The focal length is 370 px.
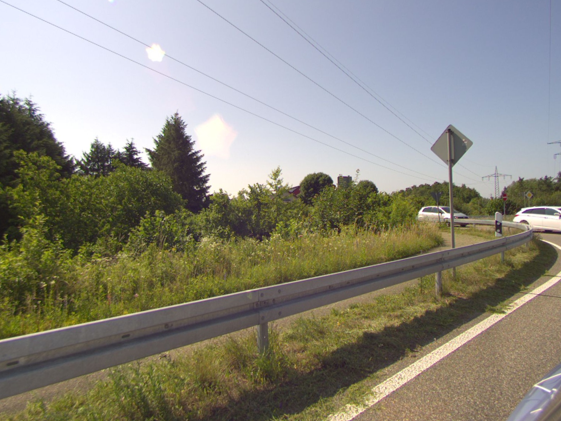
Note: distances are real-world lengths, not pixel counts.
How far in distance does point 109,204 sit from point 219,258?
15645mm

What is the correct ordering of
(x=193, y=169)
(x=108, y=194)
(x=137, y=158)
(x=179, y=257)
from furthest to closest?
(x=137, y=158)
(x=193, y=169)
(x=108, y=194)
(x=179, y=257)

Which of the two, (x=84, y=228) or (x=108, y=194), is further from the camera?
(x=108, y=194)

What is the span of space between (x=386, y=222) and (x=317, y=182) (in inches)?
2129

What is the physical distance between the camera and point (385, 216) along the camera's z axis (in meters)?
19.7

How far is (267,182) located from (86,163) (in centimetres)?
4383

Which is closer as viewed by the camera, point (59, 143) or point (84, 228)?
point (84, 228)

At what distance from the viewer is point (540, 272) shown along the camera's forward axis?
8710 millimetres

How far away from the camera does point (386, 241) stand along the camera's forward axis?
488 inches

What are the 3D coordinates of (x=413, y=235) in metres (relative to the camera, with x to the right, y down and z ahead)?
(4.87, 0.87, 14.37)

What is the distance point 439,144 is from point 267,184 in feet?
54.3

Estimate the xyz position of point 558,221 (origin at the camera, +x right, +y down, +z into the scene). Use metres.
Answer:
(14.91, 0.53, 21.73)

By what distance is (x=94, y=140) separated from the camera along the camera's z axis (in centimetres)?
5903

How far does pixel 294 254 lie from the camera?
867 cm

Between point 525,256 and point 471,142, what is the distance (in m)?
4.97

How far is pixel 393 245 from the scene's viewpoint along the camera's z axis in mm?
12614

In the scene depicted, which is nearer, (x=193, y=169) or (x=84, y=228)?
(x=84, y=228)

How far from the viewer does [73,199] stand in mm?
22469

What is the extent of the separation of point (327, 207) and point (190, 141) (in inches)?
1128

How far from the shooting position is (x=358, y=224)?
15.1 meters

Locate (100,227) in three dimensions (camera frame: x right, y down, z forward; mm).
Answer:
(-10257, 911, 20419)

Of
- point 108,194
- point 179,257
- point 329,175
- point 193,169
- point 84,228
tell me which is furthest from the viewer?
point 329,175

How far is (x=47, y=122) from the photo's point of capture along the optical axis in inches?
1515
